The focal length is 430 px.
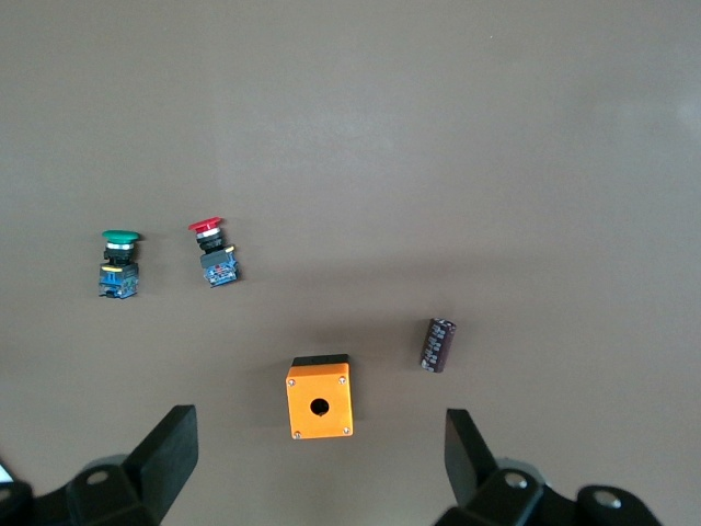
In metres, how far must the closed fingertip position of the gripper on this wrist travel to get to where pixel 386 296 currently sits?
0.376

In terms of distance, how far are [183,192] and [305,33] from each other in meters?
0.234

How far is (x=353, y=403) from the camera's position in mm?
561

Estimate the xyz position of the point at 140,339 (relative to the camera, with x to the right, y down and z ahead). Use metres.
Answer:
(-0.274, 0.096, 0.544)

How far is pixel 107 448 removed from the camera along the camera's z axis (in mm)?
571

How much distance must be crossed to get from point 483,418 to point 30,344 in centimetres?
60.3

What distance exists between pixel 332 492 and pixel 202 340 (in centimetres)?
27.7

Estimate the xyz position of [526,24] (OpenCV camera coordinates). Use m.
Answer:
(0.198, -0.274, 0.480)

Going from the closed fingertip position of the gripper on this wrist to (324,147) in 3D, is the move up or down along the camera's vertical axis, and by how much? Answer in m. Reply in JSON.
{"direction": "up", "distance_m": 0.199}

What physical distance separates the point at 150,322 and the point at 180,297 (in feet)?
0.172

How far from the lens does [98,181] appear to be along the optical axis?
50.9cm

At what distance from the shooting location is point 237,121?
19.60 inches

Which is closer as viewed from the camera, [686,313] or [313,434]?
[313,434]

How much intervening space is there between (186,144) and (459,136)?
12.76 inches

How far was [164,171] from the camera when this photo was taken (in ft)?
1.666

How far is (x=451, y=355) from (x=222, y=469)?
348mm

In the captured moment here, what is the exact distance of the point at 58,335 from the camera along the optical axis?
54.3cm

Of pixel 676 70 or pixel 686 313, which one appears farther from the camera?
pixel 686 313

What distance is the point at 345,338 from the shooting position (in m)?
0.545

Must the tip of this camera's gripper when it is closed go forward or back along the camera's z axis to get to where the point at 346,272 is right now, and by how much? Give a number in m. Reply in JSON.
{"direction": "forward", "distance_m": 0.366}

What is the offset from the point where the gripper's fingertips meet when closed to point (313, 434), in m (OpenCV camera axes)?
(-0.036, 0.140, 0.334)

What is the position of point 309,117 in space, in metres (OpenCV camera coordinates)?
(-0.051, -0.173, 0.497)

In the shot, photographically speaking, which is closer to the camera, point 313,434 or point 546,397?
point 313,434

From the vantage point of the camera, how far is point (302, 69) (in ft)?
1.600

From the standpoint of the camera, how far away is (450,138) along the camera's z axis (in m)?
0.502
